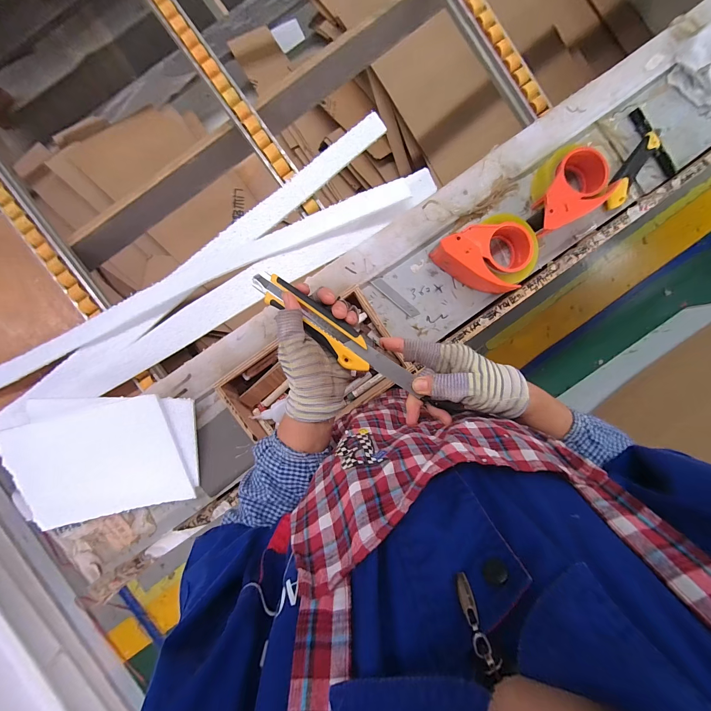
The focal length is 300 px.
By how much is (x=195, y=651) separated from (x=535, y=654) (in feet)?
0.600

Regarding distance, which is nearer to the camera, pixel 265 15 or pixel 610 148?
pixel 610 148

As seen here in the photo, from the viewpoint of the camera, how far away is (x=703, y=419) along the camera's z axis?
1008 mm

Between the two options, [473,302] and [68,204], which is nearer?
[473,302]

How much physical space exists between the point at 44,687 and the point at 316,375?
186.1cm

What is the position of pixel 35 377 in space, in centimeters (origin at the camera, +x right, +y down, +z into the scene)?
(-59.5, 4.2, 56.0)

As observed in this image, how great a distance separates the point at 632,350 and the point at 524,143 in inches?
50.17

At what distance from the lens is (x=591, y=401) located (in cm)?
115.4

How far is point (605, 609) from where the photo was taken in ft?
0.478

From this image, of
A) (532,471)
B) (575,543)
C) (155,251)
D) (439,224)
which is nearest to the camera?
(575,543)

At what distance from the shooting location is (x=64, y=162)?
908 mm

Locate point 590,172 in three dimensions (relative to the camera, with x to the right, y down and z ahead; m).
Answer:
(0.392, -0.304, 0.502)

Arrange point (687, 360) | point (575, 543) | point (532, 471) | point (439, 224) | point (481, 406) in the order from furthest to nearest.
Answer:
point (687, 360)
point (439, 224)
point (481, 406)
point (532, 471)
point (575, 543)

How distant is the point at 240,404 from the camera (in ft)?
1.653

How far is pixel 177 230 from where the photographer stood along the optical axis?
91.0cm

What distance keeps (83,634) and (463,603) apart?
1.974 m

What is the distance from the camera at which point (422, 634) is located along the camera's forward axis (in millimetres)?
155

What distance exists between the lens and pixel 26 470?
497 millimetres

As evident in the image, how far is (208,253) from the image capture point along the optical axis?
1.753 feet

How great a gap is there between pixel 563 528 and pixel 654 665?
0.207ft

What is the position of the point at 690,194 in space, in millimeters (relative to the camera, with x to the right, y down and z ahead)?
(1548, -745, 1394)

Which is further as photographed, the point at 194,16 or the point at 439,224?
the point at 194,16

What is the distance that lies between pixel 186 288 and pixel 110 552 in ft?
1.647
